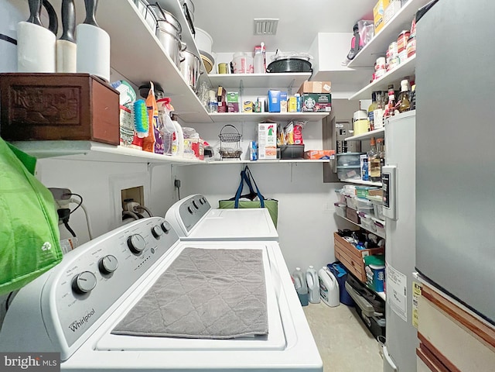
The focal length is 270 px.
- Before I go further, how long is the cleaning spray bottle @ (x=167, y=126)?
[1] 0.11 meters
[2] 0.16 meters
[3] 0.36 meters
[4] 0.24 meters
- 4
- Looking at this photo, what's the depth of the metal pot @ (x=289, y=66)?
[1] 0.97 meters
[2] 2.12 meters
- 2
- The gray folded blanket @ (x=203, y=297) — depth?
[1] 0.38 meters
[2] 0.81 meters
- 2
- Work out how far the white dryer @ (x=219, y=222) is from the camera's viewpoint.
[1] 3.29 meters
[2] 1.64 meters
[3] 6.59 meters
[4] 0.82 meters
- 2
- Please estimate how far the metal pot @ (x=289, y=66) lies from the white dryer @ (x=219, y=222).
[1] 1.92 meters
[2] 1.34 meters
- 2
